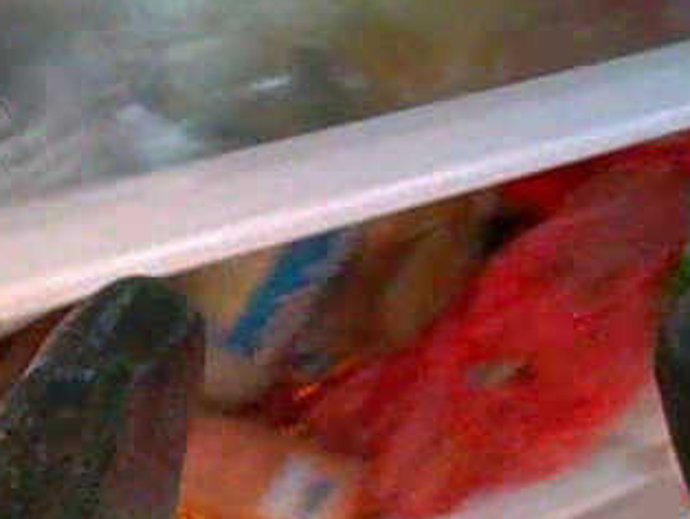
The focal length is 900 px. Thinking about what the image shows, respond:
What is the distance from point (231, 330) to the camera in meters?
0.388

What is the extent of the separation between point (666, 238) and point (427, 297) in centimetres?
10.7

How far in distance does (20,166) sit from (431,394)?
192mm

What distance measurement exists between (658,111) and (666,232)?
126 millimetres

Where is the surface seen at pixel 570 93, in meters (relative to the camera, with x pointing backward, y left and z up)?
(-0.272, -0.069, 0.051)

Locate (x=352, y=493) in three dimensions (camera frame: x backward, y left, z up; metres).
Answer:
(-0.388, -0.003, -0.102)

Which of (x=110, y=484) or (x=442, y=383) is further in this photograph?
(x=442, y=383)

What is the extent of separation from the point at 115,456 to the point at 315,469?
322 millimetres

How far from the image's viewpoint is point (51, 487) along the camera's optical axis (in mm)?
64

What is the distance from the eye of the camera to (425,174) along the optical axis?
24.6cm

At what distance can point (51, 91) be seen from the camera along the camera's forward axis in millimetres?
316

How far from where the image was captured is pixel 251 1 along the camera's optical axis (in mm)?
390

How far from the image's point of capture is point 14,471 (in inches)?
2.57

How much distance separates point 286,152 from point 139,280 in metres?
0.155

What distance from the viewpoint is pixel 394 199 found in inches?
9.56

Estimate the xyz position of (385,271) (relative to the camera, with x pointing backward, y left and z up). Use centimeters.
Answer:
(-39.8, -1.8, -0.5)

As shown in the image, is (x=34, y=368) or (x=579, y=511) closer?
(x=34, y=368)

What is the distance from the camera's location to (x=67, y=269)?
8.49 inches

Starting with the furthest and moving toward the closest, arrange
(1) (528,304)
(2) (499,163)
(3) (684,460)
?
(1) (528,304) > (2) (499,163) > (3) (684,460)

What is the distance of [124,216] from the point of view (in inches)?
9.04

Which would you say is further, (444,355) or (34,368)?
(444,355)

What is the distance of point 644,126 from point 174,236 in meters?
0.144

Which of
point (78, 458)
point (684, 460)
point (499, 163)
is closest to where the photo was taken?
point (78, 458)
